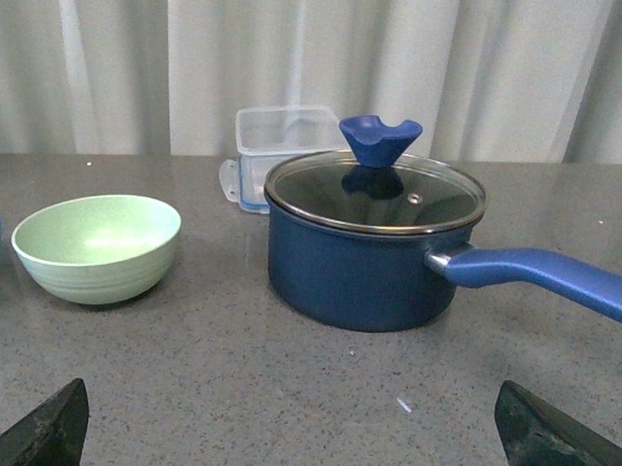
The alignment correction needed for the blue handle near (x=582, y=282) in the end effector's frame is 16.7 centimeters right and 5.7 centimeters down.
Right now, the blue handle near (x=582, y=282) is 22.8 centimeters from the gripper tips.
